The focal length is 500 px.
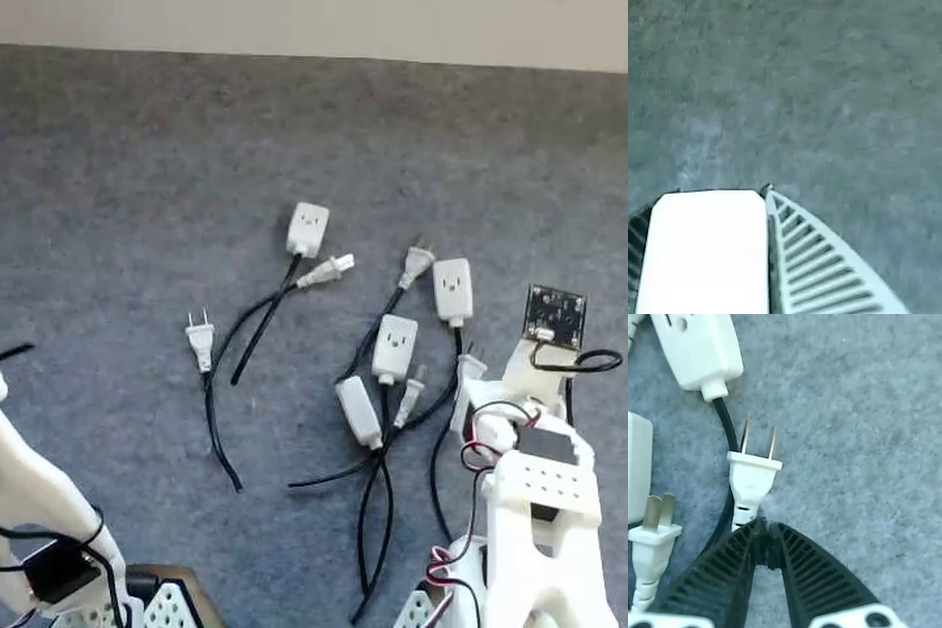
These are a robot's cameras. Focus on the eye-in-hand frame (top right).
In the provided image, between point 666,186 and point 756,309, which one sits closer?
point 756,309

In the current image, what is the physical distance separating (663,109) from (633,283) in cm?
25.0

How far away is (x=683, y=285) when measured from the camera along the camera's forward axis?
0.096 m

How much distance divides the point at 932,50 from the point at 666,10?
181mm

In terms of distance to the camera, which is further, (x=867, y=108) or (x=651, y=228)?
(x=867, y=108)

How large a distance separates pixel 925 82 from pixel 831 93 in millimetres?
51

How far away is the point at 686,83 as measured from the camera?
33.4 cm

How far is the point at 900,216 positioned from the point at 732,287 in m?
0.198

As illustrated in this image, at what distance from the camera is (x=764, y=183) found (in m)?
0.305

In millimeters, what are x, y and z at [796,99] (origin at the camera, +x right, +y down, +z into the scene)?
(7, -35, 310)

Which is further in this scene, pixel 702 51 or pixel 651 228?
pixel 702 51

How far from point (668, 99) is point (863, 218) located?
0.492 ft

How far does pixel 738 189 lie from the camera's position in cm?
30.9

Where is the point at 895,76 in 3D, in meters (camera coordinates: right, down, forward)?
(0.062, -0.046, 0.297)

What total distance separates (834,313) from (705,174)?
0.234 m

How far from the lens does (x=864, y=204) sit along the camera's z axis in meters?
0.287

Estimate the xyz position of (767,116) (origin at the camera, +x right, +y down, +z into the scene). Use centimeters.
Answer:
(-1.1, -2.5, 31.3)

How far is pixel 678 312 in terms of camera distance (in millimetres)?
92

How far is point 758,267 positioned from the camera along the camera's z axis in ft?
0.326

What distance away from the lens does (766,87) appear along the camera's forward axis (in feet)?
1.041

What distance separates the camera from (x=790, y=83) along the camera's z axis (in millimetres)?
313
